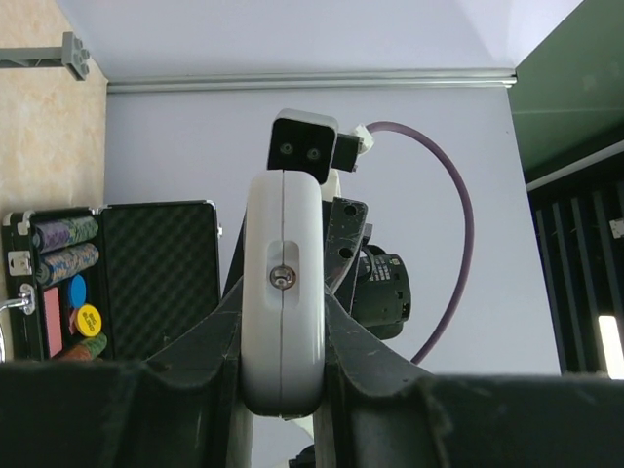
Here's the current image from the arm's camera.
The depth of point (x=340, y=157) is 0.284 m.
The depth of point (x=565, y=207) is 2.466 m.
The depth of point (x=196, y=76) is 0.929 m.
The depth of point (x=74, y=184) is 0.682 m.
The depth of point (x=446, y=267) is 0.941 m.
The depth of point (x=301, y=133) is 0.272 m.
